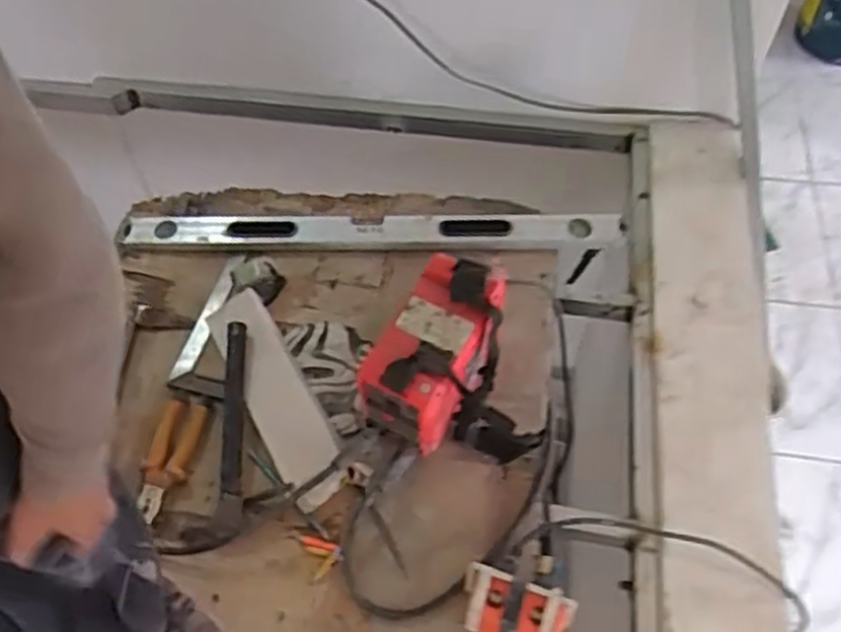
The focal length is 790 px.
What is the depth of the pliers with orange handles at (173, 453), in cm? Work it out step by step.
Opposite edges: (194, 397), (147, 521)
Real size ≈ 16.9 cm
Apparent size = √((194 - 147)² + (521 - 397)²) = 133 px
Depth = focal length × real size / apparent size = 790 × 16.9 / 133 = 100.4 cm
